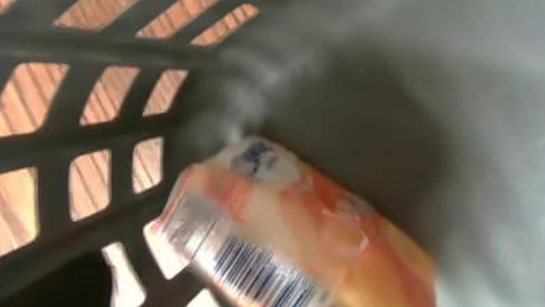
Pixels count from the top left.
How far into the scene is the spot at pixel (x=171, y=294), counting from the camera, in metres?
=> around 0.151 metres
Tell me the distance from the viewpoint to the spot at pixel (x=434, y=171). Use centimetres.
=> around 14.2 centimetres
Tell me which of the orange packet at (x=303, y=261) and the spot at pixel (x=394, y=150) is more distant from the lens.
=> the spot at pixel (x=394, y=150)
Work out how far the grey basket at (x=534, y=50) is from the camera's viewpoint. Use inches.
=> around 4.9 inches
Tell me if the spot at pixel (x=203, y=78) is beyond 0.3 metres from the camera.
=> nope
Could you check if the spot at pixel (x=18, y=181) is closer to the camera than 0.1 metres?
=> nope
